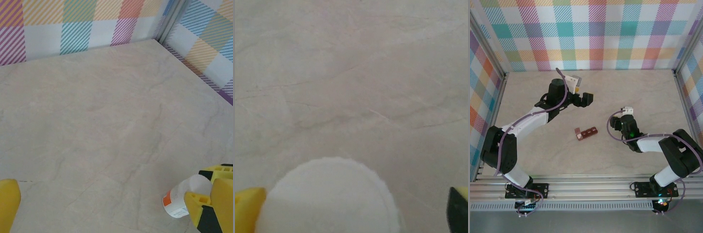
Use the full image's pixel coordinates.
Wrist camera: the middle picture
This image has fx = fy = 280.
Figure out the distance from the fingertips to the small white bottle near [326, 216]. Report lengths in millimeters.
Distance is 21 mm.
